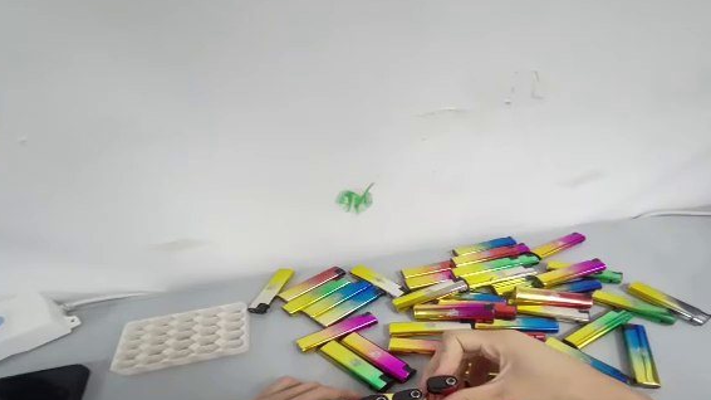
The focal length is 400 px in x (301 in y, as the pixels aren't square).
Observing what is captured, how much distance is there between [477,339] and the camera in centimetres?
24.0

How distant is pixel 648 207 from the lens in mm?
513

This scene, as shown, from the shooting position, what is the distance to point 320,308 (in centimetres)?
40.0

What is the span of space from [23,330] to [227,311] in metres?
0.189

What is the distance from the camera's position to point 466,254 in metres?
0.452

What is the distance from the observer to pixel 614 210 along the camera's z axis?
514 millimetres

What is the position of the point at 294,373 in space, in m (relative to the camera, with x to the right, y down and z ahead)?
(-0.058, 0.205, 0.336)

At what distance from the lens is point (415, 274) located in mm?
432

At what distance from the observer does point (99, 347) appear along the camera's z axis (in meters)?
0.409

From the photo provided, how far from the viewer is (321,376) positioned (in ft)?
1.084

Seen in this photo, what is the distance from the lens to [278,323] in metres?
0.398

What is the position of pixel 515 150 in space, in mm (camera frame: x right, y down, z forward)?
(167, -67, 428)

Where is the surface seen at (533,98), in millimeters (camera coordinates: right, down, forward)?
(166, -120, 394)
